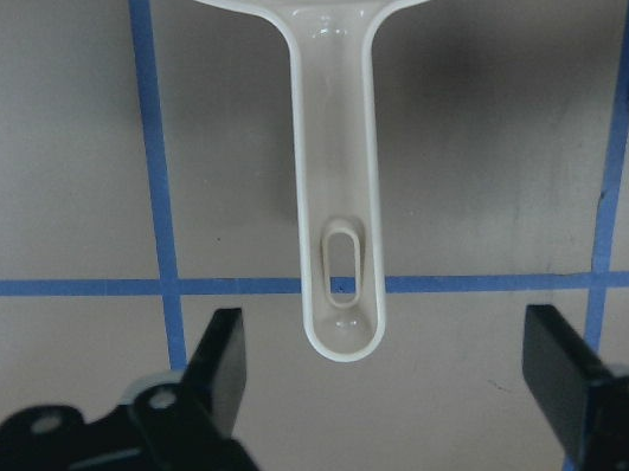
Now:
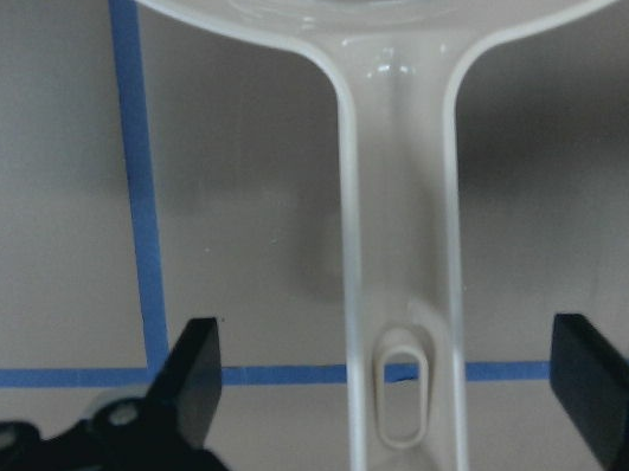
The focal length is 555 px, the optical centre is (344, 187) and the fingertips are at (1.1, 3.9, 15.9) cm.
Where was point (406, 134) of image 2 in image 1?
[341, 78]
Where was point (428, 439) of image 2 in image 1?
[362, 302]
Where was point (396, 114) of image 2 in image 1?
[333, 64]
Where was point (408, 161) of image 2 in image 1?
[342, 98]
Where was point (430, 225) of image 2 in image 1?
[359, 139]
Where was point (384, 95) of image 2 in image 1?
[324, 50]
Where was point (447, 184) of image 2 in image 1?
[369, 108]
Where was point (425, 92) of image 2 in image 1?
[352, 47]
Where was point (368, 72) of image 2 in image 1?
[313, 34]
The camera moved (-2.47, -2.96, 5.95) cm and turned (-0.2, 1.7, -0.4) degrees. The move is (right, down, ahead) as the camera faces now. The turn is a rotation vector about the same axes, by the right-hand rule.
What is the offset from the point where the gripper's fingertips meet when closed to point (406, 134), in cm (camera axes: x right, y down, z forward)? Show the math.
Match in image 1: (341, 78)
Lens distortion: small
With the camera's turn undone = (341, 78) rotated by (0.2, -1.7, 0.4) degrees = (325, 76)
Shift in x = 325 - 406 = -81 px
Pixels from centre = 325 - 344 = -19 px
Depth = (focal length * move right - pixels from centre * move ahead) / shift = (555 * (-2.47) - (-19) * 5.95) / (-81) = (-1370.85 - (-113.05)) / (-81) = -1257.8 / (-81) = 15.5 cm
Right of the camera = (x - centre x) * depth / focal length = (406 - 344) * 15.5 / 555 = 1.7 cm
Down from the camera = (y - centre y) * depth / focal length = (134 - 187) * 15.5 / 555 = -1.5 cm
Offset = (right, down, depth) - fingertips = (1.7, -1.5, 15.5) - (1.1, 3.9, 15.9) = (0.6, -5.4, -0.4) cm
Between the fingers? no
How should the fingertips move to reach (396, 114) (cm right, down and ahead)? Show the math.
Match in image 1: (333, 64)
Lens distortion: small
With the camera's turn undone = (333, 64) rotated by (0.2, -1.7, 0.4) degrees = (317, 62)
Shift in x = 317 - 396 = -79 px
Pixels from centre = 317 - 344 = -27 px
Depth = (focal length * move right - pixels from centre * move ahead) / shift = (555 * (-2.47) - (-27) * 5.95) / (-79) = (-1370.85 - (-160.65)) / (-79) = -1210.2 / (-79) = 15.3 cm
Right of the camera = (x - centre x) * depth / focal length = (396 - 344) * 15.3 / 555 = 1.4 cm
Down from the camera = (y - centre y) * depth / focal length = (114 - 187) * 15.3 / 555 = -2.0 cm
Offset = (right, down, depth) - fingertips = (1.4, -2.0, 15.3) - (1.1, 3.9, 15.9) = (0.3, -5.9, -0.6) cm
Between the fingers? no
